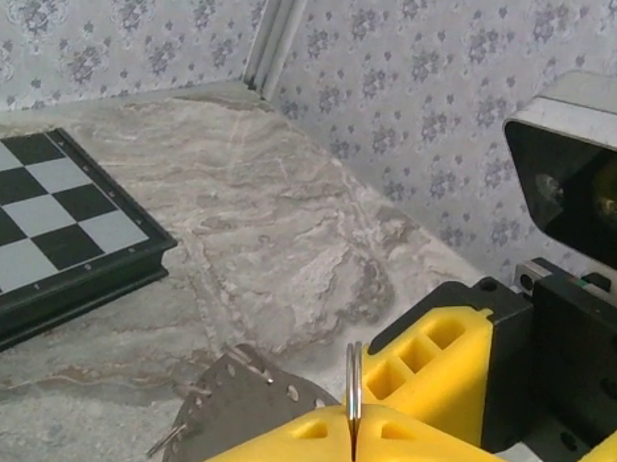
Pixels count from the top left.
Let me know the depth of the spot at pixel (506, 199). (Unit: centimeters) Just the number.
72.0
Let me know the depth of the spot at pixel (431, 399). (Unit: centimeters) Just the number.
14.5
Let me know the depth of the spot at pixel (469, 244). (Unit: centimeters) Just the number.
77.3
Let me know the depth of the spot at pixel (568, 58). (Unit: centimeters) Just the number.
62.1
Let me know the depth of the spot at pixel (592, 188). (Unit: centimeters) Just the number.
11.1
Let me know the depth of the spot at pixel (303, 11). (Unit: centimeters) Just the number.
82.4
